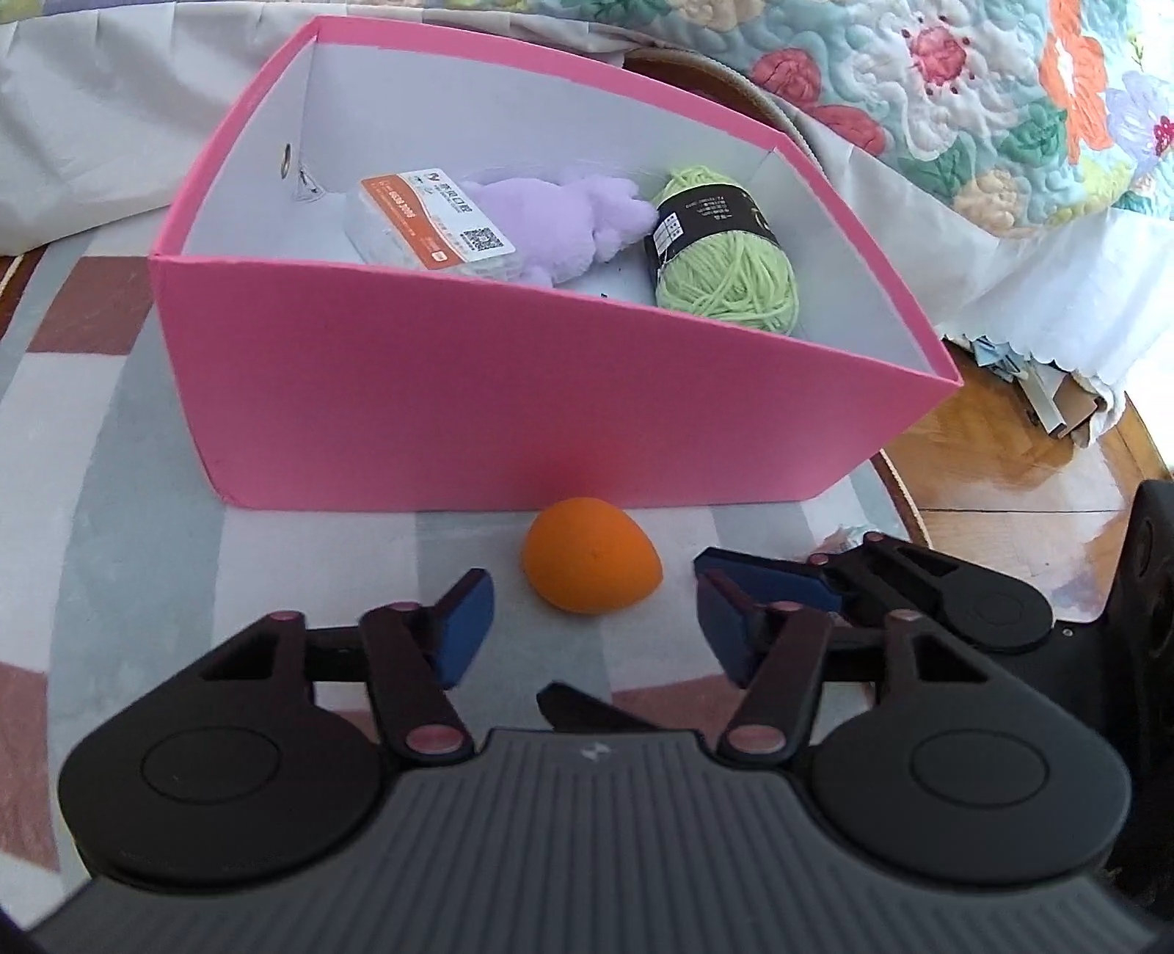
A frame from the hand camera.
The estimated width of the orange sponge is 43 mm.
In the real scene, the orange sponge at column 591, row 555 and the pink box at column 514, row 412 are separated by 55 mm, point to point.
